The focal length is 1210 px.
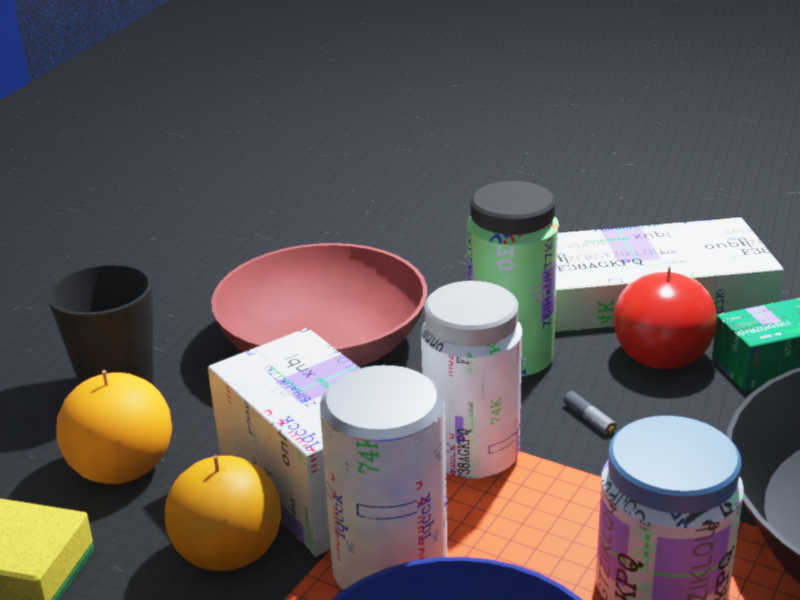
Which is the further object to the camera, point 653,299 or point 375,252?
point 375,252

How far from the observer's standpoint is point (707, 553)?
0.622 meters

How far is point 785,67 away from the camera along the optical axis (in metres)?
1.407

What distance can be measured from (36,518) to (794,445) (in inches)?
18.52

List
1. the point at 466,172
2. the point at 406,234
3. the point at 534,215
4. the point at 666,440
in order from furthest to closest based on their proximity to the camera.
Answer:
1. the point at 466,172
2. the point at 406,234
3. the point at 534,215
4. the point at 666,440

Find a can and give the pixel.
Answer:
(383, 470)

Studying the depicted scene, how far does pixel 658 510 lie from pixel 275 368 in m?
0.257

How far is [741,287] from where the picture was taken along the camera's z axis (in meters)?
0.922

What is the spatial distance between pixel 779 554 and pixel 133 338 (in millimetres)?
437

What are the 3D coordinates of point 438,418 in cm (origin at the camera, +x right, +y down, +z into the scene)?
(2.0, 6.1, 62.8)

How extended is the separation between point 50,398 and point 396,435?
357 mm

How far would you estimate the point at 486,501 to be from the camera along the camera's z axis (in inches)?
29.52

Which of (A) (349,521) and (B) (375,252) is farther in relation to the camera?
(B) (375,252)

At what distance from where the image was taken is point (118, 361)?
32.71 inches

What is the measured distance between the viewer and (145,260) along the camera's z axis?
104.7 cm

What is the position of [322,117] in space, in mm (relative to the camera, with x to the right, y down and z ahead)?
(-84, -199, 1321)

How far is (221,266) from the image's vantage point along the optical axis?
103.3cm

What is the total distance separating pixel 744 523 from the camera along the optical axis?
72.4 cm
